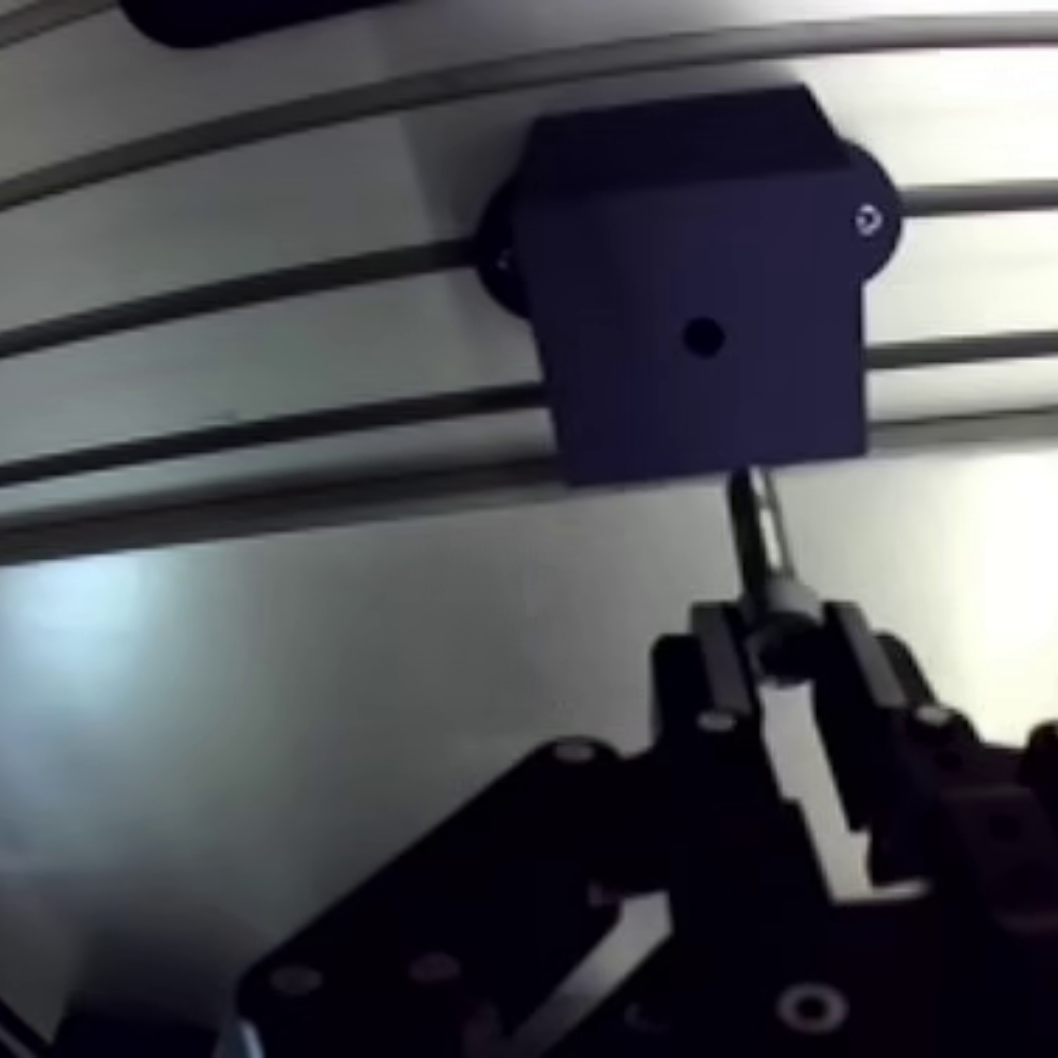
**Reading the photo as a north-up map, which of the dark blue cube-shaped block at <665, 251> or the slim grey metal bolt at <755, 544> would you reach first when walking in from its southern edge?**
The slim grey metal bolt

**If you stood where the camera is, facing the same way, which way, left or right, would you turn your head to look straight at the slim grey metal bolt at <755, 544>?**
Right

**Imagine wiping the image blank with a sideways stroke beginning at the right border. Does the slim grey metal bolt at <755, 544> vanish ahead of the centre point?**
Yes

